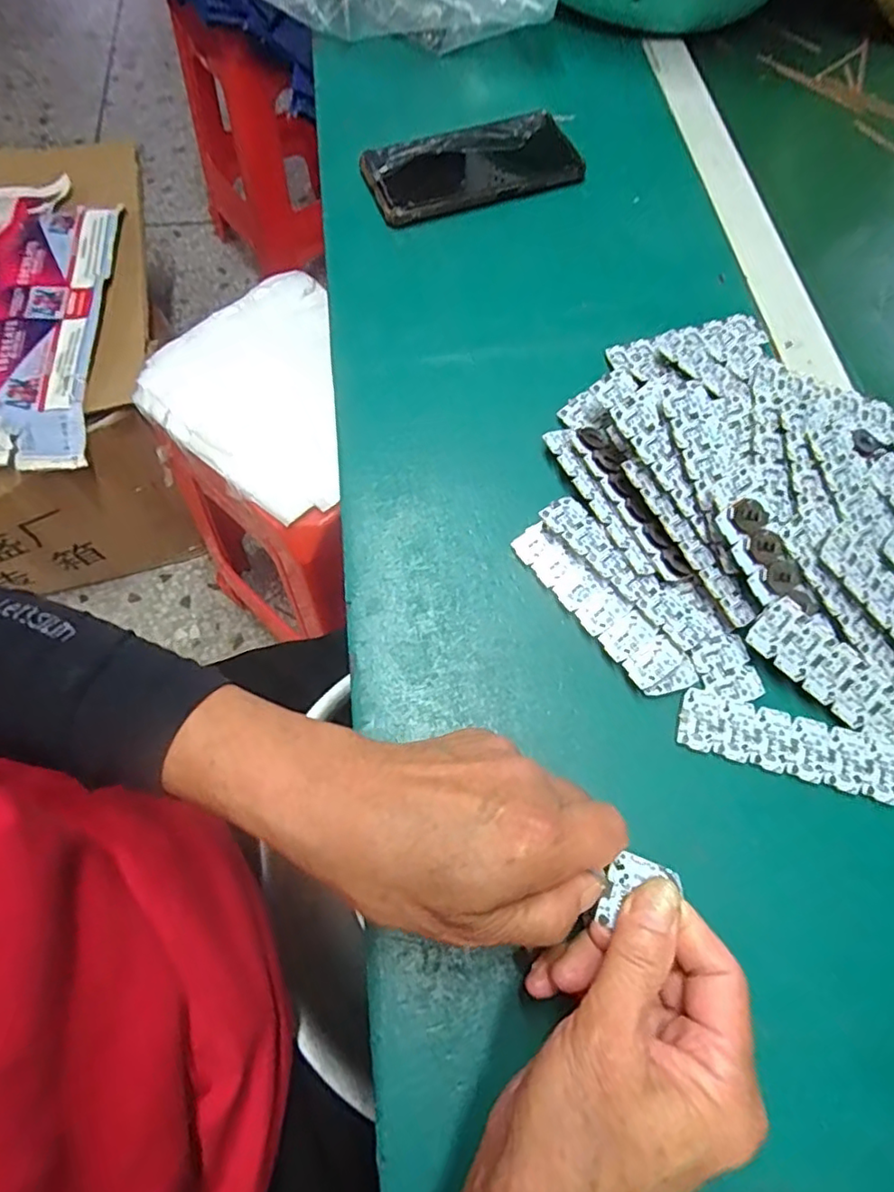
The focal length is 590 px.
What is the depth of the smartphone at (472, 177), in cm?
45.3
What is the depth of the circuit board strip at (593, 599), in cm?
31.9
